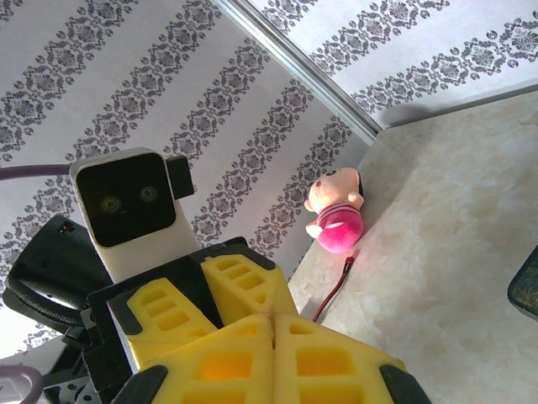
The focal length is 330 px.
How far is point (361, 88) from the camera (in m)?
0.733
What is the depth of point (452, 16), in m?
0.469
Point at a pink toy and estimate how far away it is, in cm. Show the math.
Position in the image: (334, 195)
Edges: (332, 171), (337, 253)
Span in pixels = sqrt((337 - 332)^2 + (253 - 171)^2) = 82 px
Real span: about 16.0 cm
Depth = focal length * real span / span in pixels = 330 * 16.0 / 82 = 64.4 cm
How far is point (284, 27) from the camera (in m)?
0.699
